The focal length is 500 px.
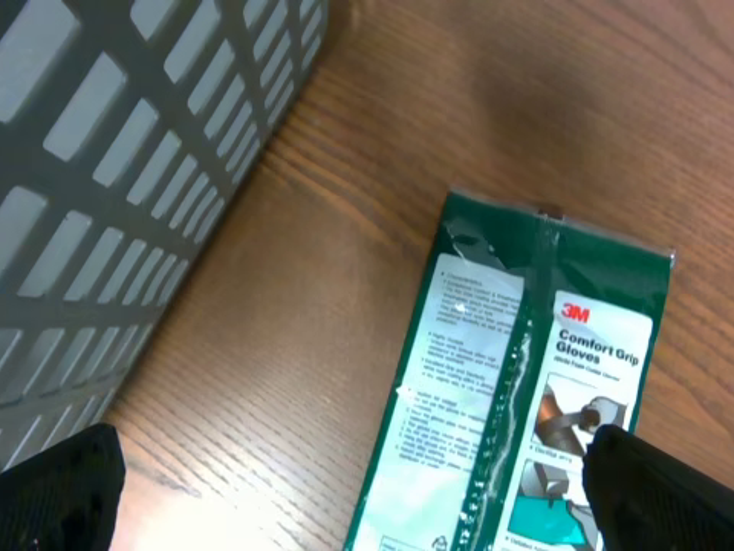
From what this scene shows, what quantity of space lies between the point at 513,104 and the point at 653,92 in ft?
0.297

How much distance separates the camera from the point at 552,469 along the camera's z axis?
10.52 inches

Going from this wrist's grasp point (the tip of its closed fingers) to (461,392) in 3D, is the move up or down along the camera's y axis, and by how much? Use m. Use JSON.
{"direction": "down", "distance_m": 0.031}

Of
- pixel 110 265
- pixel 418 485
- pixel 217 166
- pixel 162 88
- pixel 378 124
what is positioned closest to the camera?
pixel 162 88

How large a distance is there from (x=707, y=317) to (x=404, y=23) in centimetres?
26.0

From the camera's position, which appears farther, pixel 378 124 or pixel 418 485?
pixel 378 124

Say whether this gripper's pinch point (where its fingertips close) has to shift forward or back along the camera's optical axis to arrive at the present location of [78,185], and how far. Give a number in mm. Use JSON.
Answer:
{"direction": "forward", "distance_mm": 39}

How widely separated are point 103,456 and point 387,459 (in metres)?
0.207

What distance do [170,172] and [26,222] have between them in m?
0.066

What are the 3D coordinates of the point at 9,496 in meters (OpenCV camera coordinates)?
(-0.048, 0.030, 0.065)

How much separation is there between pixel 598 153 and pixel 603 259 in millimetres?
69

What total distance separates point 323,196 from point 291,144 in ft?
0.129

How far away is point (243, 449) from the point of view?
0.931 ft

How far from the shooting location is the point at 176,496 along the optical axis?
280 millimetres

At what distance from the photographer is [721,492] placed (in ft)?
0.225

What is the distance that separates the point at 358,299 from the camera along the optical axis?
0.973ft

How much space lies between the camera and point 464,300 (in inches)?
11.29

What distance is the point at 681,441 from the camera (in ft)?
0.945

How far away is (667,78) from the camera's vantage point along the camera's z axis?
0.320m

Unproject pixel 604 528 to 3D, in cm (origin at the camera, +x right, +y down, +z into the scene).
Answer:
(4.3, 4.6, 9.0)

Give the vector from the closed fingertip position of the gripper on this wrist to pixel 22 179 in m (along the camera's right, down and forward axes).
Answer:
(-0.077, -0.056, 0.018)

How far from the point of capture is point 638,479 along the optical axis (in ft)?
0.260

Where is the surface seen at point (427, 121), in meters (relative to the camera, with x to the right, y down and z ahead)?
(0.038, -0.096, 0.313)

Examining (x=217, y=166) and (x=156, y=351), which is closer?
(x=217, y=166)

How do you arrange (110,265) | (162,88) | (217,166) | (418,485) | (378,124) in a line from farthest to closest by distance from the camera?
(378,124), (418,485), (217,166), (110,265), (162,88)

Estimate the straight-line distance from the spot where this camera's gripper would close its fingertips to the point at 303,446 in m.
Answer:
0.203

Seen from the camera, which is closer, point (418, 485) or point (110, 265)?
point (110, 265)
